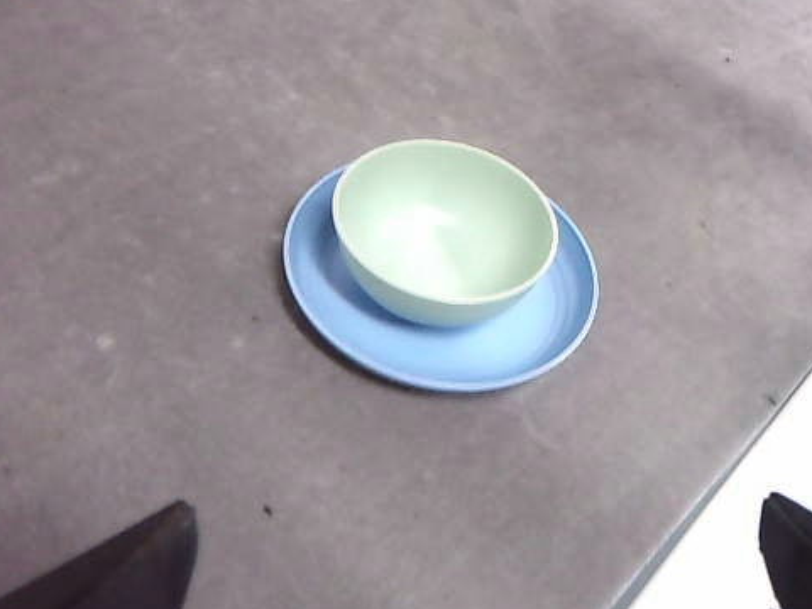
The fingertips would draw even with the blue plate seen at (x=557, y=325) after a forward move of 351 mm.
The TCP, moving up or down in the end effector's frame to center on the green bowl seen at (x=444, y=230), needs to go 44 mm down.
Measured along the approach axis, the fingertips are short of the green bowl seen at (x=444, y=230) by 404 mm.
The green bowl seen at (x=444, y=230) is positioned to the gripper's left.
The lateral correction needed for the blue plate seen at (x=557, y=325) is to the right.
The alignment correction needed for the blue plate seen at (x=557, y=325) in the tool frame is 47 mm right and 94 mm down.
